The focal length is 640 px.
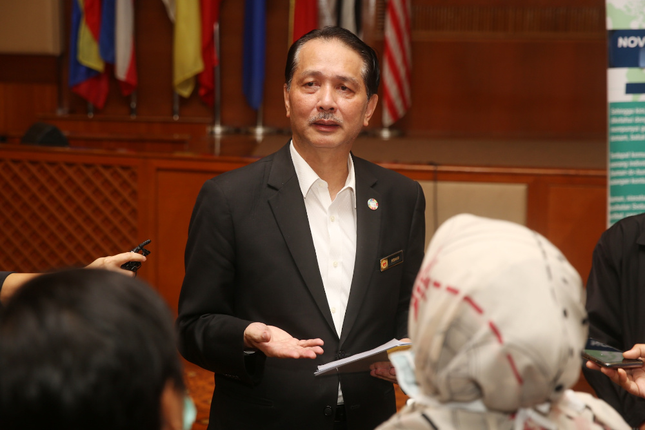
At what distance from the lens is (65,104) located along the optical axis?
20.5 ft

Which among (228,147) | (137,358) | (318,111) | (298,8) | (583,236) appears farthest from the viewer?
(298,8)

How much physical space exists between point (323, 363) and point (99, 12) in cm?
512

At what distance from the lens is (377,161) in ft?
12.6

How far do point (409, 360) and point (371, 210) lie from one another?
0.84 m

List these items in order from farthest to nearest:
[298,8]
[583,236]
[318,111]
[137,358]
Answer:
[298,8], [583,236], [318,111], [137,358]

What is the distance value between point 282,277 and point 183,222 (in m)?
2.35

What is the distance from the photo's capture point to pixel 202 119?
6160 mm

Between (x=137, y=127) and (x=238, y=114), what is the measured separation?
0.97 metres

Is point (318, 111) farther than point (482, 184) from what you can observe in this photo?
No

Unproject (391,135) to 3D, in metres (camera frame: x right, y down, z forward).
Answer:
(0.64, -0.74, 5.98)

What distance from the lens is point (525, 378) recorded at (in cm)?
79

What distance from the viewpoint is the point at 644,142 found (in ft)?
8.51

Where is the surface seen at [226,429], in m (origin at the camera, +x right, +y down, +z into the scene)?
(-0.24, 0.55, 1.64)

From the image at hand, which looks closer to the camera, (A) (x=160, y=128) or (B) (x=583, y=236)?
(B) (x=583, y=236)

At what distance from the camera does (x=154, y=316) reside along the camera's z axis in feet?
2.49

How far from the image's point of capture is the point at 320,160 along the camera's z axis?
1.79 m

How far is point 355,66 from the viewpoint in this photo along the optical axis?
1.78 metres

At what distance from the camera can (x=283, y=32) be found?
20.0 feet

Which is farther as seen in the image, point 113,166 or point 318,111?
point 113,166

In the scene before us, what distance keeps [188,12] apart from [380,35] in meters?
1.77

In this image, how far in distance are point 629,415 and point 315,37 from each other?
1269 millimetres

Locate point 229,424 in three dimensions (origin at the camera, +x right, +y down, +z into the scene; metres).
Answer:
(-0.24, 0.53, 1.64)
